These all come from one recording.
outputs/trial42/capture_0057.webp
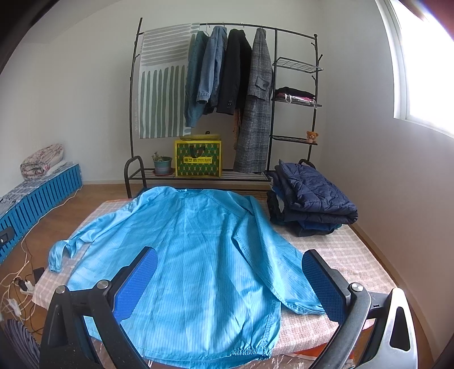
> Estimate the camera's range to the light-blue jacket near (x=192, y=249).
Looks like 46.3 centimetres.
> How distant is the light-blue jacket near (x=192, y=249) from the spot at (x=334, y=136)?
It comes to 153.3 centimetres.
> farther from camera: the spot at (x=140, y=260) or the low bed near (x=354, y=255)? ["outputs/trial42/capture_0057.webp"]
The low bed near (x=354, y=255), by depth.
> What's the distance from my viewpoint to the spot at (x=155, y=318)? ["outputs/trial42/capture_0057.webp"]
Around 26.8 centimetres.
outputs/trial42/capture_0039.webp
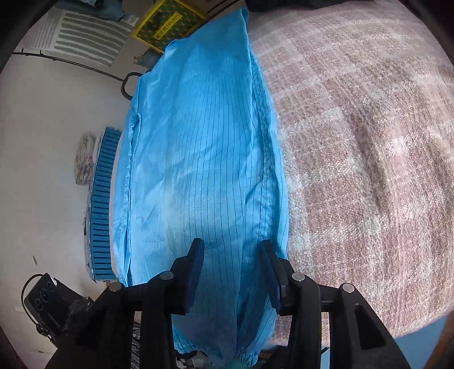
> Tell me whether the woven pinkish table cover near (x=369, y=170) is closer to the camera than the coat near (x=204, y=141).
yes
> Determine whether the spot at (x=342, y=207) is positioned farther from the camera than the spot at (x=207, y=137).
no
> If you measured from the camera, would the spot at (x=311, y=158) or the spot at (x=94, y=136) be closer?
The spot at (x=311, y=158) is nearer the lens.
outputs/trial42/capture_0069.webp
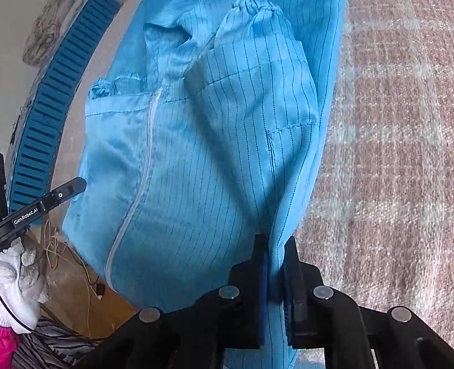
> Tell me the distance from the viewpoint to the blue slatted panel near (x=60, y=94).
The depth is 137.2 centimetres.
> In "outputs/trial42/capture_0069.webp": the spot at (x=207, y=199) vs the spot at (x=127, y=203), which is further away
Farther: the spot at (x=127, y=203)
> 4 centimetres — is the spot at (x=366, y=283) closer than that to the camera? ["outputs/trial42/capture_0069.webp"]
no
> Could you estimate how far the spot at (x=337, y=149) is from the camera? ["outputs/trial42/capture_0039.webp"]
It's 9.7 centimetres away.
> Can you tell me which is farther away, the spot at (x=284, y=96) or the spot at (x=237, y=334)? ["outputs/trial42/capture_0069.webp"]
The spot at (x=284, y=96) is more distant.
